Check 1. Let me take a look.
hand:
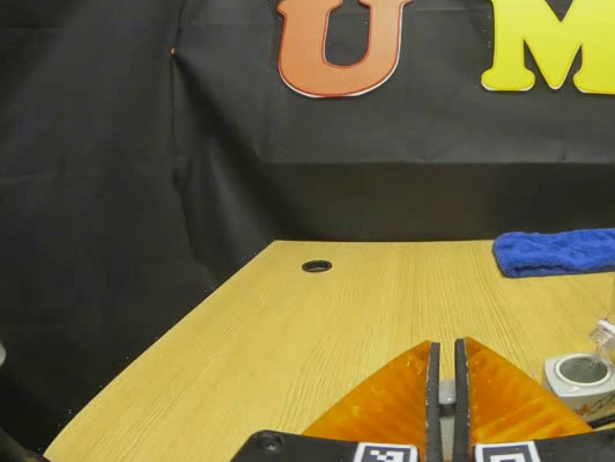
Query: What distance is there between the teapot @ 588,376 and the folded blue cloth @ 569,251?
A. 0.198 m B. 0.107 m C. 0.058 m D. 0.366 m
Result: D
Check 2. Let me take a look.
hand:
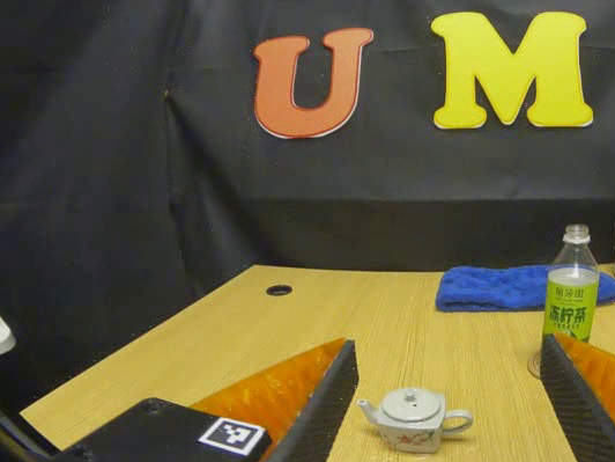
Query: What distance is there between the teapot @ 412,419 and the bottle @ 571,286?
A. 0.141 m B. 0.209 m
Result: B
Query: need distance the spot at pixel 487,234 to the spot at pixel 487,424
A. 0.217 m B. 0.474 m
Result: B
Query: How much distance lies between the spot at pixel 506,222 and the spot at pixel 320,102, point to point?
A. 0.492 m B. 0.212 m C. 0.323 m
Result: A
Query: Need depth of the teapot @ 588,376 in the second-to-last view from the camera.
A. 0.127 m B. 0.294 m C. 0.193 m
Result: C
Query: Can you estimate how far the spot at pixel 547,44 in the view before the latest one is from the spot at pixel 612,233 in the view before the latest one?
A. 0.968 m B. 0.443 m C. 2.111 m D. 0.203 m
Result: B
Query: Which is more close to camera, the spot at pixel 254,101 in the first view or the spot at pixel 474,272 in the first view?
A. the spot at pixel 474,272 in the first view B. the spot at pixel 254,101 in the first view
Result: A
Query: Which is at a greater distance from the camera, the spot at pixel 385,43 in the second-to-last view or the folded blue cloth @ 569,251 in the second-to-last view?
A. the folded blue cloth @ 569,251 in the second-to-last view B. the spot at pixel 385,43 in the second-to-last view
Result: B
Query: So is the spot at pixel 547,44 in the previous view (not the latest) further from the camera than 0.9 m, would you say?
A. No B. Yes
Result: A
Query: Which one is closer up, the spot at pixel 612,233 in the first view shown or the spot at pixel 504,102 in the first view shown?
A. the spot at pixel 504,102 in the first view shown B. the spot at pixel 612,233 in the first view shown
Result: B
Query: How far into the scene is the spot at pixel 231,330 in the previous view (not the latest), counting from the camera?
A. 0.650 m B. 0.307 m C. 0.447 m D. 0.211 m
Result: C
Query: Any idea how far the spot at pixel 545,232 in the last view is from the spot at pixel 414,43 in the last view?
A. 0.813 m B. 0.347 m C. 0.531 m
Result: C
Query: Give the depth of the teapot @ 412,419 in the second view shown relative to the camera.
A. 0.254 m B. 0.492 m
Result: A
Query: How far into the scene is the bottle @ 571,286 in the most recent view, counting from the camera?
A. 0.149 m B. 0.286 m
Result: B
